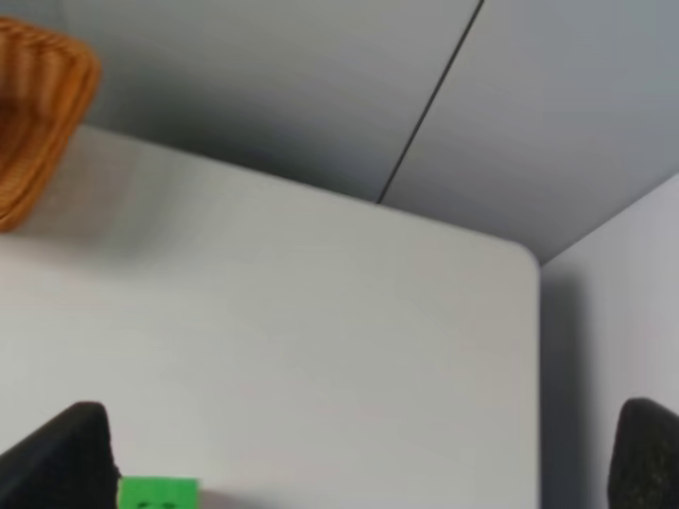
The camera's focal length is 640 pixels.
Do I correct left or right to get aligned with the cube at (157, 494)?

Left

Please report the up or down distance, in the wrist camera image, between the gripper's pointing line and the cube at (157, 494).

Down: 25cm

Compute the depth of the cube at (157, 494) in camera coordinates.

45cm

